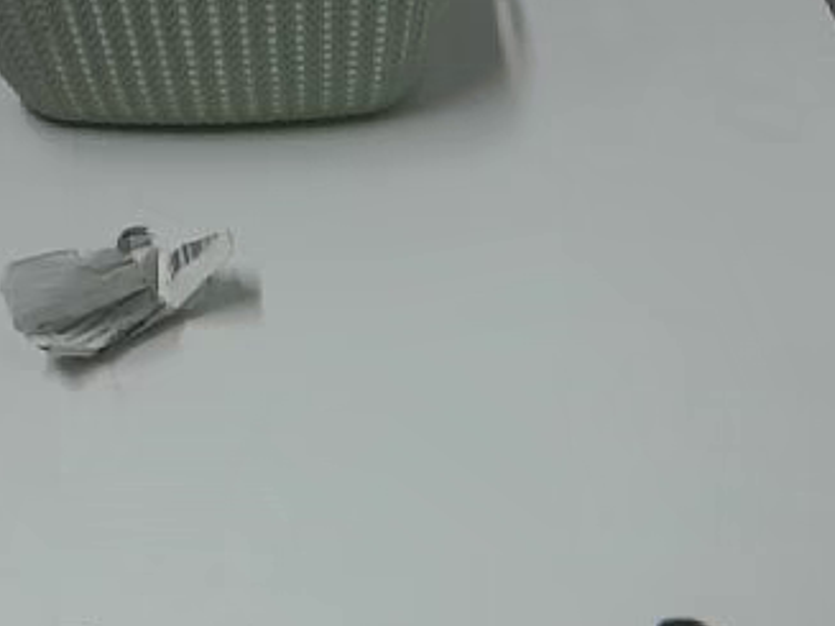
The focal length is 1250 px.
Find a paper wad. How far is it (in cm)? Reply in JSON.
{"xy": [103, 290], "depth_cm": 42.2}
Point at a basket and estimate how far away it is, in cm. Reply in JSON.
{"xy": [197, 16], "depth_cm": 44.5}
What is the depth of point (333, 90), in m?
0.485
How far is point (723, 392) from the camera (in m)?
0.423
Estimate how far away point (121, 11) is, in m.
0.442
